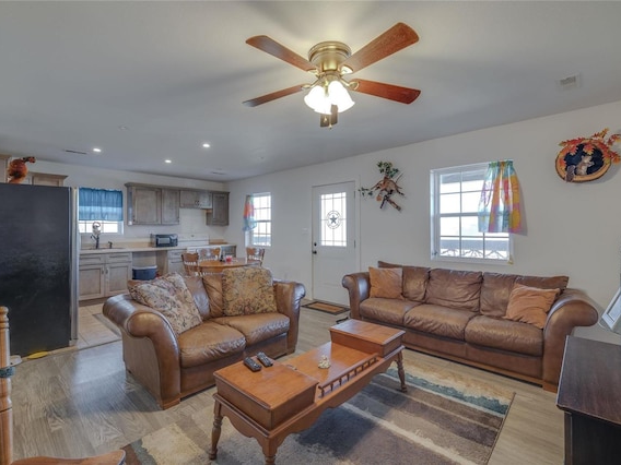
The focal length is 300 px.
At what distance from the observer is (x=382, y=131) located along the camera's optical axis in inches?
143

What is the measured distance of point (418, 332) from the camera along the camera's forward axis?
10.6 feet

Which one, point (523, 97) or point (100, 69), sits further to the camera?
point (523, 97)

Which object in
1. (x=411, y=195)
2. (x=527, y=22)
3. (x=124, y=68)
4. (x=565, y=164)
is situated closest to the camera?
(x=527, y=22)

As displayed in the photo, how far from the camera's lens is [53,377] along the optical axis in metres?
2.69

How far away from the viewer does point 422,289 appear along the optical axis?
370 centimetres

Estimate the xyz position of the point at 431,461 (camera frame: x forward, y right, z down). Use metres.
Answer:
(1.74, 0.70, 1.33)

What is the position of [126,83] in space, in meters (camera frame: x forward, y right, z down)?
(2.39, -1.48, -1.20)

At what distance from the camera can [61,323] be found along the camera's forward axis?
10.8 ft

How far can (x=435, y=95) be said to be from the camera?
2.65 metres

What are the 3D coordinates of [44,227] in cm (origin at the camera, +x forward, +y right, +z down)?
(321, -287, -5)

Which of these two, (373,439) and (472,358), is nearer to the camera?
(373,439)

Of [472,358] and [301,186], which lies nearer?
[472,358]

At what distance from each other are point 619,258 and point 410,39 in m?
3.11

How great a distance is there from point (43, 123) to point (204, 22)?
112 inches

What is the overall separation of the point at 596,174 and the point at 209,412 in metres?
4.08

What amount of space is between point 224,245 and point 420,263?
4.76 m

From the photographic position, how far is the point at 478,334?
2796 millimetres

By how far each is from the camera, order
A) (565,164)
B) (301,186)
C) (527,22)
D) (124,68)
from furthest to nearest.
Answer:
(301,186) > (565,164) > (124,68) > (527,22)

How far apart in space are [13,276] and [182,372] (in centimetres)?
226

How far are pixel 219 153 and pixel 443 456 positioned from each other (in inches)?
174

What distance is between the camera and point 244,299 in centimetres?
311

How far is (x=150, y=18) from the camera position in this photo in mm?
1645
